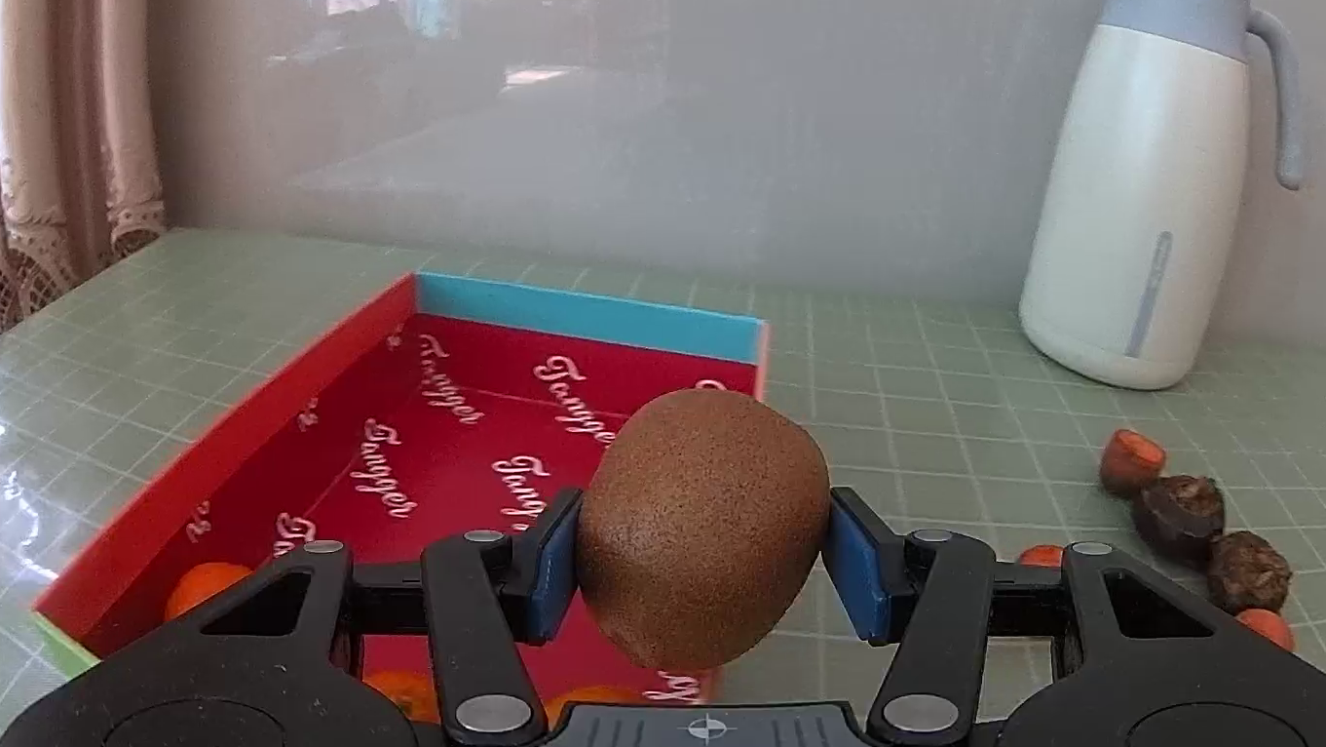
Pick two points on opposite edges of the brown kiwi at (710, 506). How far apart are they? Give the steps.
Actual size: about 5.3 cm
Edges: (632, 659), (762, 405)
Size in the image = sqrt((762 - 632)^2 + (659 - 405)^2) = 285 px
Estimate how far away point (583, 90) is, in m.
0.486
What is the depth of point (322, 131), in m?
0.516
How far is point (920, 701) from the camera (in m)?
0.063
